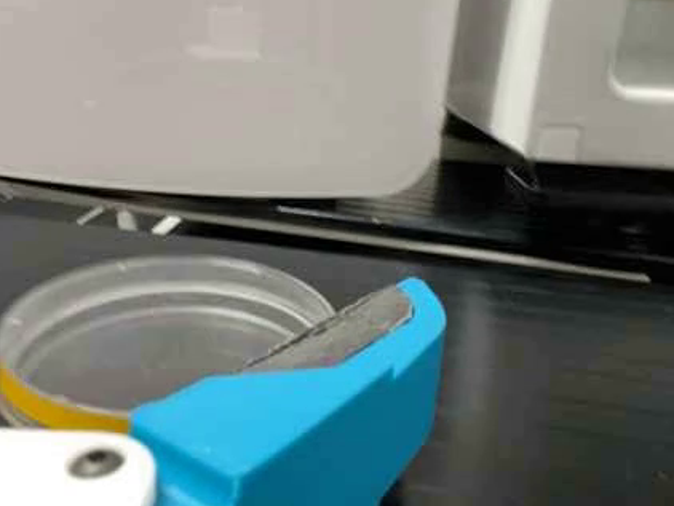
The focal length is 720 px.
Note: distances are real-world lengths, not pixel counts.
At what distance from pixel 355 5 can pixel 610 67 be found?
0.12 metres

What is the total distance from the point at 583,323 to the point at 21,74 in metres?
0.30

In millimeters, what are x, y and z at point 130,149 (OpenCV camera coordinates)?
(-110, -55, 378)

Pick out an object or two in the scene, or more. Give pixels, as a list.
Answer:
- yellow band [56, 409]

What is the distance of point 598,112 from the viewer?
13.37 inches

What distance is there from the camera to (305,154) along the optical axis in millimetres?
372

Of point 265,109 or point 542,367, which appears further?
point 265,109

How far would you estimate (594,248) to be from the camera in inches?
14.52

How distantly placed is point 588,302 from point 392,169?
123 mm

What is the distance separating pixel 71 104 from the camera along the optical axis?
371 millimetres

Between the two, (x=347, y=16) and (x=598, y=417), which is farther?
(x=347, y=16)

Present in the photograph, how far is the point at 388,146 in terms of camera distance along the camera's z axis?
1.208 feet

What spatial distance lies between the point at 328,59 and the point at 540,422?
0.20 metres

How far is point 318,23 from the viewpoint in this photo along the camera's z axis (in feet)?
1.13

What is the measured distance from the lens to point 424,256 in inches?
14.89

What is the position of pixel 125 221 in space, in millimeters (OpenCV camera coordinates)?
(-117, -18, 397)

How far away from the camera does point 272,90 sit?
35.9 centimetres
